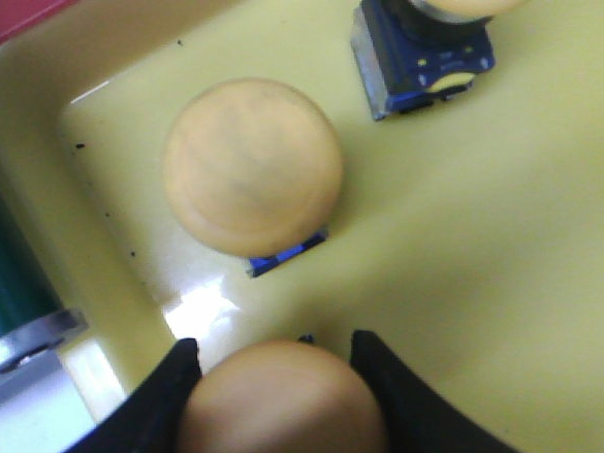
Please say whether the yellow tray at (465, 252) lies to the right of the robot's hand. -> yep
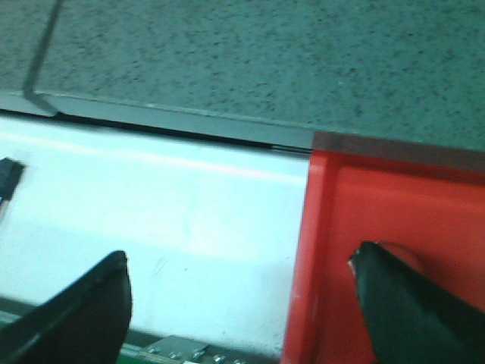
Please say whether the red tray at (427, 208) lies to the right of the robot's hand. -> yep
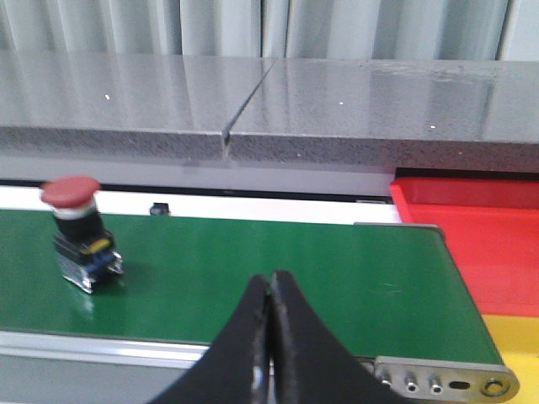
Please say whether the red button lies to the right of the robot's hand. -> nope
